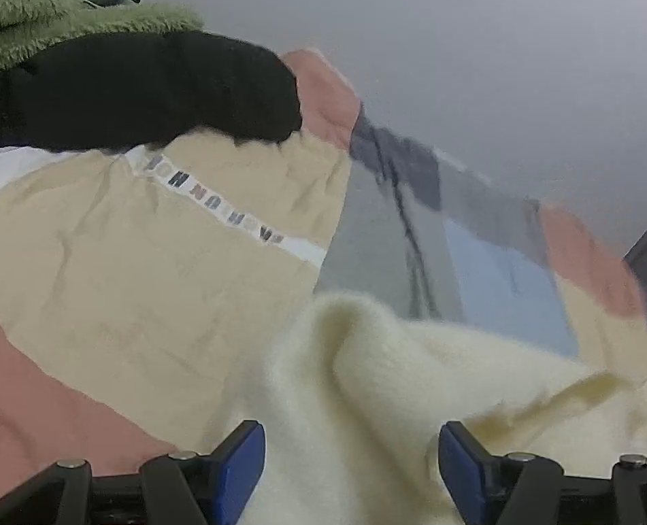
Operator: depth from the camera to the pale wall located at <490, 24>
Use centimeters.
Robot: 139.8 centimeters
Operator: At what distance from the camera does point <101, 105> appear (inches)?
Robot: 16.2 inches
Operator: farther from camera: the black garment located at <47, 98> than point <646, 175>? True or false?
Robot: False
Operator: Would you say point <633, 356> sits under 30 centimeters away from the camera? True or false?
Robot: False
